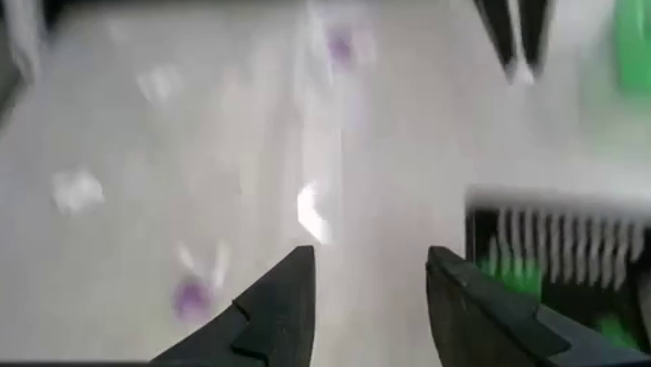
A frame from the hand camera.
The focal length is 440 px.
**Question:** Need the farther of the point at (x=557, y=53) and the point at (x=46, y=59) from the camera. Answer in a sentence.
**Answer:** The point at (x=46, y=59) is further away.

**Question:** Work out how far the point at (x=256, y=158) is from the camera's viewpoint. No need to be exact. Answer in a sentence.
**Answer:** The depth is 33 cm.

**Question:** The point at (x=69, y=105) and the point at (x=432, y=128): which is further from the camera? Answer in a sentence.
**Answer:** It would be the point at (x=69, y=105).

**Question:** So is the point at (x=231, y=40) further from the camera than 20 cm, would you say? Yes or no?
**Answer:** Yes

**Question:** Looking at this photo, what's the depth of the point at (x=354, y=125)? No need to be exact. Tell me briefly.
**Answer:** 35 cm or so.

